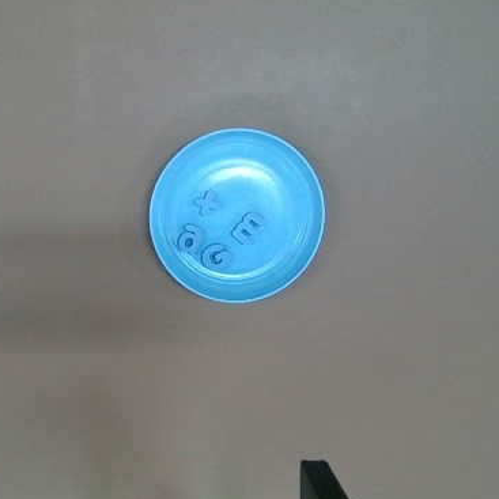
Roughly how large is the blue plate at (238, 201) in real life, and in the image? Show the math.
True size ≈ 19.6 cm
Opposite edges: (150, 216), (324, 216)
Size in the image = 324 - 150 = 174 px
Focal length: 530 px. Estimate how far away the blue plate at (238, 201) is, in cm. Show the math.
Depth = focal length * true size / size in the image = 530 * 19.6 / 174 = 59.7 cm
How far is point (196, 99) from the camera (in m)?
0.583
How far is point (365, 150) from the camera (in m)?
0.592
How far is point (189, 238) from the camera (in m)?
0.614
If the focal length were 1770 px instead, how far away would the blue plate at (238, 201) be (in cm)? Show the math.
Depth = focal length * true size / size in the image = 1770 * 19.6 / 174 = 199.4 cm
